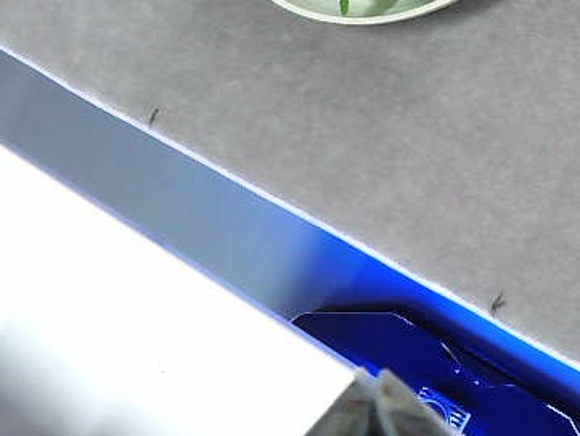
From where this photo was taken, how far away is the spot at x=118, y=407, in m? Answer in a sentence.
The distance between the lens and the spot at x=118, y=407 is 0.394 metres.
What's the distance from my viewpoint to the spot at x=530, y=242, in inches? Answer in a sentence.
From the viewpoint of this photo, the spot at x=530, y=242 is 12.5 inches away.
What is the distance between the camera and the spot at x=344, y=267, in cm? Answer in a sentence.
Seen from the camera, the spot at x=344, y=267 lies at a depth of 115.2 centimetres.
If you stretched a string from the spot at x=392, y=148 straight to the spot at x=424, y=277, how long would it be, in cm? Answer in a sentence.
The direct distance between the spot at x=392, y=148 and the spot at x=424, y=277 works out to 6.7 centimetres.
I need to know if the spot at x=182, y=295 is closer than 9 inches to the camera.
Nope
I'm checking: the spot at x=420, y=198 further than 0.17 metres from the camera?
Yep
